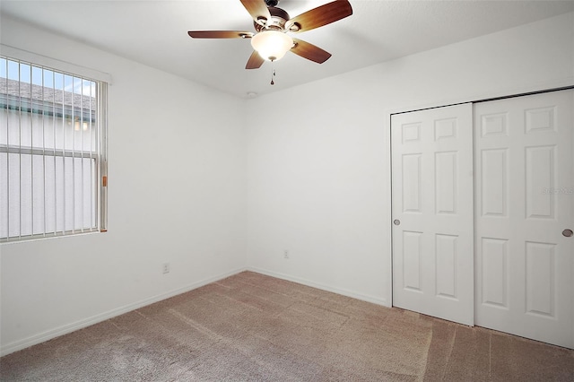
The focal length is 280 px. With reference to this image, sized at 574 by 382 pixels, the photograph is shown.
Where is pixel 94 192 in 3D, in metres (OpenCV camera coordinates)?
(-1.86, 0.01, 2.73)

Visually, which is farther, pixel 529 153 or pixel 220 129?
pixel 220 129

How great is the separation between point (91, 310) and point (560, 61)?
4544 mm

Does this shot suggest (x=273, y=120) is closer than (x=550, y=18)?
No

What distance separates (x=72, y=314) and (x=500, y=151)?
407 cm

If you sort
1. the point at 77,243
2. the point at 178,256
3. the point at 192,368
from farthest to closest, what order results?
the point at 178,256, the point at 77,243, the point at 192,368

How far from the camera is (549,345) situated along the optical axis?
2.25 meters

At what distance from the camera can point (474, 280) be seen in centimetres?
261

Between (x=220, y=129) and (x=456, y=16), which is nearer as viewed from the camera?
(x=456, y=16)

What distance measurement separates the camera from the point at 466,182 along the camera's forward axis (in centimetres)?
260

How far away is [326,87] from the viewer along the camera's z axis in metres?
3.44

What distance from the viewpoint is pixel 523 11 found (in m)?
2.13

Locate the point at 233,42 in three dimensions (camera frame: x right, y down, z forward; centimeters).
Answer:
(-48, -134, 254)

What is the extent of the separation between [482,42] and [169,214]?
358 centimetres

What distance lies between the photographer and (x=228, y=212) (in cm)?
402

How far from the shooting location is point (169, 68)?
3.13 metres

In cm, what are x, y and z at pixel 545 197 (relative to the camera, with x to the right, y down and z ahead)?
(211, 5, 230)

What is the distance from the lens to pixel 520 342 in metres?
2.30

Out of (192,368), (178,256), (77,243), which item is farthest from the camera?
(178,256)

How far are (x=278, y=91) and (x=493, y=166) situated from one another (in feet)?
8.74

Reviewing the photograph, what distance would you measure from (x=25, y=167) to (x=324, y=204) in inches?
114

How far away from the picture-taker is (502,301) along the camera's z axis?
248 cm

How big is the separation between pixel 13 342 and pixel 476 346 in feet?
12.0
